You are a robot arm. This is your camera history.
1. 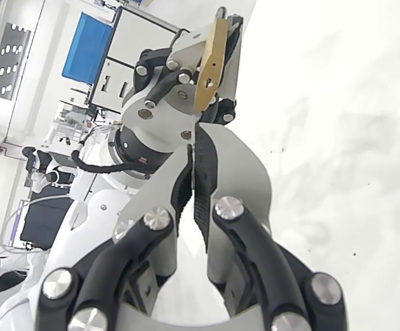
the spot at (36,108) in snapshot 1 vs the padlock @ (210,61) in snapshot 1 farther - The spot at (36,108) in snapshot 1
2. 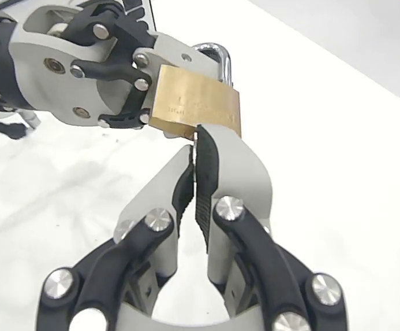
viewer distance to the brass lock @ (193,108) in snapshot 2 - 0.15 m
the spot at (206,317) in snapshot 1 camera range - 0.46 m
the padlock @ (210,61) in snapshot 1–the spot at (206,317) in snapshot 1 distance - 0.43 m
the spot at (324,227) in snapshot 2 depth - 0.31 m
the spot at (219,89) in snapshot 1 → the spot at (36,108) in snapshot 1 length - 6.46 m
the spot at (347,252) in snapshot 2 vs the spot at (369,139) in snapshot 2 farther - The spot at (369,139) in snapshot 2
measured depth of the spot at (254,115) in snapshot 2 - 0.38 m
